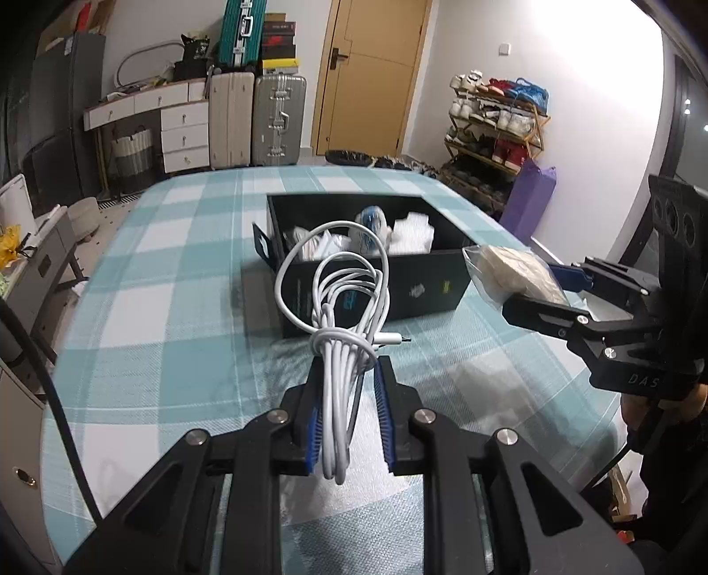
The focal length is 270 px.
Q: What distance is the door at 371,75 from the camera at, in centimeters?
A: 185.0
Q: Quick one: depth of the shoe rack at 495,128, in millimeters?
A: 1205
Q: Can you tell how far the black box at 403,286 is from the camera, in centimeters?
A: 21.5
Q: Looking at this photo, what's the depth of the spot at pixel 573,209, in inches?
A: 43.0
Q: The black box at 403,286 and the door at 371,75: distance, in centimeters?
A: 254.9
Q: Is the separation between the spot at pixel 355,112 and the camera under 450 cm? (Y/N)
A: Y
